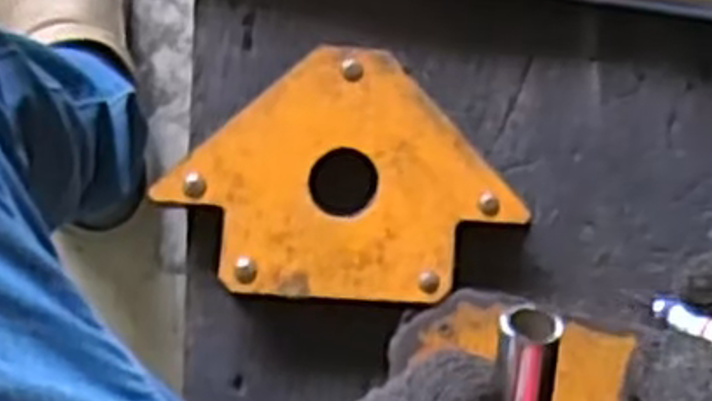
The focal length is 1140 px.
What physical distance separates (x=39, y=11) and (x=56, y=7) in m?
0.012

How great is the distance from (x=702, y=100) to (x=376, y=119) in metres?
0.143

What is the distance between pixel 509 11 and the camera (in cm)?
50.2

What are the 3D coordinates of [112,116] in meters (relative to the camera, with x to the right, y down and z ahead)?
(-0.150, -0.053, 0.725)

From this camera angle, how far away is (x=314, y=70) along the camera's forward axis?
0.471 meters

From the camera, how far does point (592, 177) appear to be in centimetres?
48.5

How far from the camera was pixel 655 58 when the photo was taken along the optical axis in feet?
1.592

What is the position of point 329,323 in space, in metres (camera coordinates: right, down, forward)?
(-0.010, 0.049, 0.475)

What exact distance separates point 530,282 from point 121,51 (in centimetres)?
44.5

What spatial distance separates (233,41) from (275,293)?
0.109 meters

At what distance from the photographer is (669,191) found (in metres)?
0.487

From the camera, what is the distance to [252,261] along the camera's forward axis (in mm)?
466

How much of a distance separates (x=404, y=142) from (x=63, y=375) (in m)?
0.162

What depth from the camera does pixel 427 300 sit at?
0.467 meters

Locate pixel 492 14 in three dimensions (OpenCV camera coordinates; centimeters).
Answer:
(6.1, -8.3, 50.2)

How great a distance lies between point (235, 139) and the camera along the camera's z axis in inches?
18.25

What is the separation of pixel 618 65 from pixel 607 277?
9.1 centimetres

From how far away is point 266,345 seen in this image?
48.2 cm
